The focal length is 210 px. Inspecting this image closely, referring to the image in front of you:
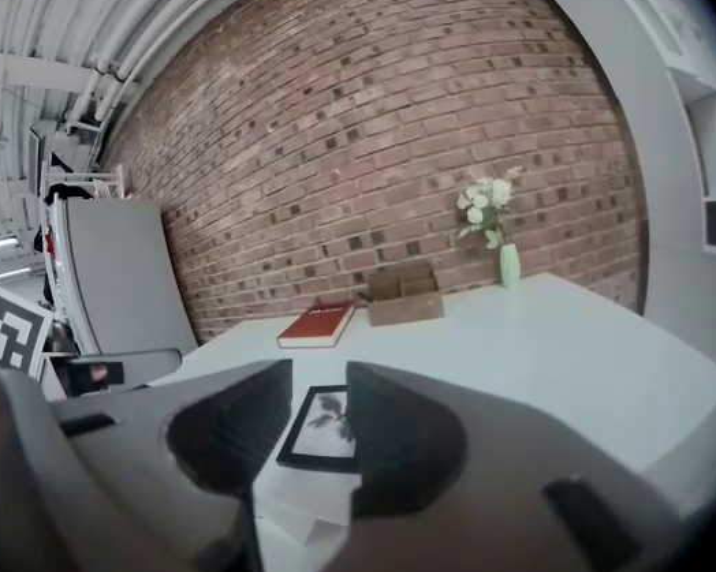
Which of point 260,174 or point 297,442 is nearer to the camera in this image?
point 297,442

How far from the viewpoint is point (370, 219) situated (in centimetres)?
63.7

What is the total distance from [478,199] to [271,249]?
69.7cm

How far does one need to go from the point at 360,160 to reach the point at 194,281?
3.268 feet

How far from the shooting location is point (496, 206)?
0.469m

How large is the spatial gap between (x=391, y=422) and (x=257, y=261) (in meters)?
0.814

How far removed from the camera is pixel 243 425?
2.66 inches

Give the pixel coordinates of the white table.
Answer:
[562, 337]

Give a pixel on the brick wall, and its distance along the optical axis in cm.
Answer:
(413, 120), 52.1 cm

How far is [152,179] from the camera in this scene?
2.492ft

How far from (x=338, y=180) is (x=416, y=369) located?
1.895 feet

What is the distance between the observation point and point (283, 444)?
9.36 inches

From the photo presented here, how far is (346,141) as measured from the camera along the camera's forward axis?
22.54 inches

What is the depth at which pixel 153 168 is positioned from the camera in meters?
0.737

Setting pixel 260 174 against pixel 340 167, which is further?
pixel 260 174

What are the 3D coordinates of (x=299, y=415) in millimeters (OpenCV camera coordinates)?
(-83, 205, 289)

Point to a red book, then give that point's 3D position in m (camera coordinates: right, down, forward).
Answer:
(320, 325), at (-0.103, 0.112, 0.567)

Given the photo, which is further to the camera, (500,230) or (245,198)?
(245,198)

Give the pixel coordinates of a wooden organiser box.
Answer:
[403, 294]

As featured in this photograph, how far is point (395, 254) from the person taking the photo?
0.656m

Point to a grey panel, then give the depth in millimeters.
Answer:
(133, 269), 609 millimeters

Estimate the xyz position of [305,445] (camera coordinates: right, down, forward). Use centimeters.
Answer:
(-6.1, 21.5, 23.5)
